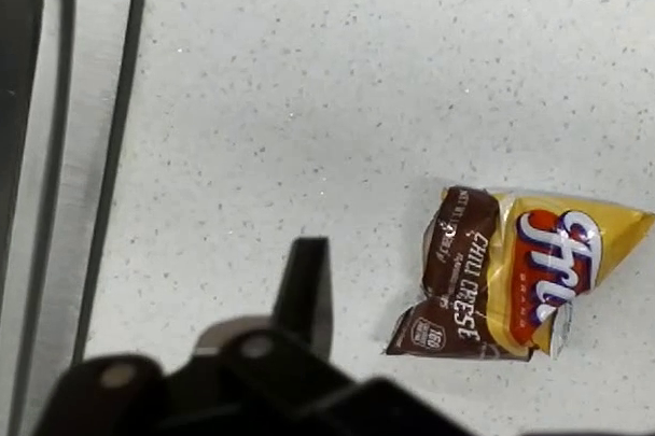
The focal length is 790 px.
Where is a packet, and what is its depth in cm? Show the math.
Position in the image: (523, 249)
Opposite edges: (513, 358), (529, 193)
Size in the image = sqrt((529 - 513)^2 + (358 - 193)^2) = 166 px
Real size: about 9.1 cm
Distance from the camera = focal length * real size / size in the image = 790 * 9.1 / 166 = 43.3 cm
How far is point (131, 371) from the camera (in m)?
0.11
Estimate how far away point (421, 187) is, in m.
0.45
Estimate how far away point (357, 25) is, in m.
0.42
